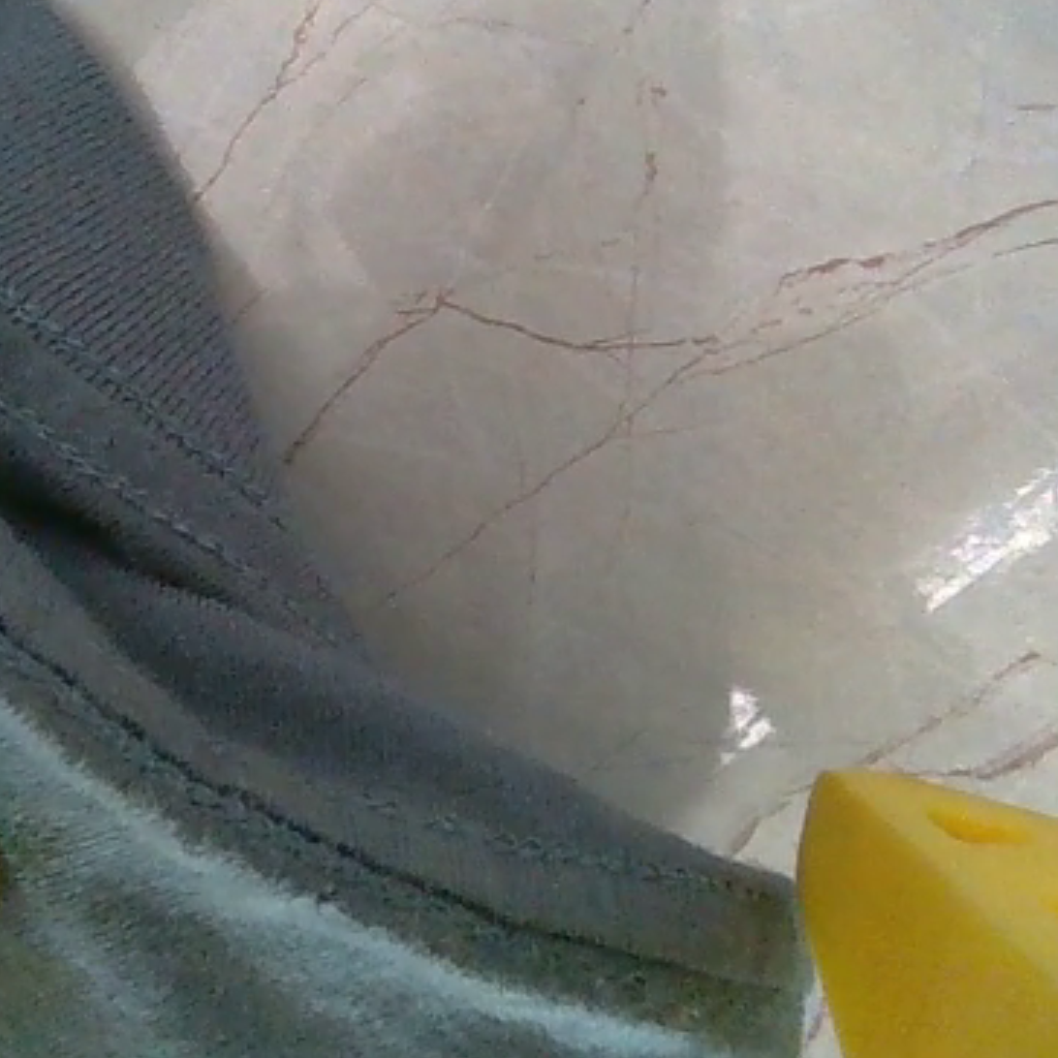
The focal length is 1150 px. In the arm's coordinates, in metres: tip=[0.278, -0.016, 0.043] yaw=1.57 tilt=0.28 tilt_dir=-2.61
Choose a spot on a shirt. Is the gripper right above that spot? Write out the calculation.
Shirt: at (329, 809)
Going straight down, the gripper lands at: (391, 835)
Offset right in the picture: about -0.004 m
Offset up in the picture: about 0.006 m
Picture right, in the arm's axes = (cos(yaw), sin(yaw)) = (cos(1.57), sin(1.57)) = (0.001, 1.000)
Picture up, in the arm's axes = (-sin(yaw), cos(yaw)) = (-1.000, 0.001)
Move = offset right * picture right + offset up * picture up = -0.004 * (0.001, 1.000) + 0.006 * (-1.000, 0.001) = (-0.006, -0.004) m
Target = tip + move = (0.278, -0.016) + (-0.006, -0.004) = (0.272, -0.020) m
Length of the move = sqrt((-0.006)^2 + (-0.004)^2) = 0.007 m
Lined up (within 0.02 m)? 0.007 < 0.02, so yes
